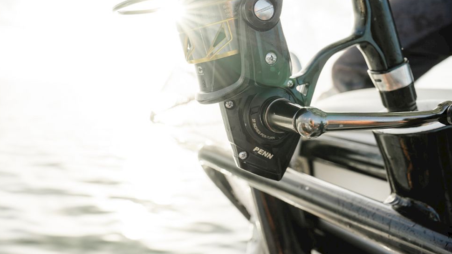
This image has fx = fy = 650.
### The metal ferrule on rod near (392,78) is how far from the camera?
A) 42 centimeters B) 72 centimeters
A)

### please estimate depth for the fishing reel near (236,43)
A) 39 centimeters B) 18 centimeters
A)

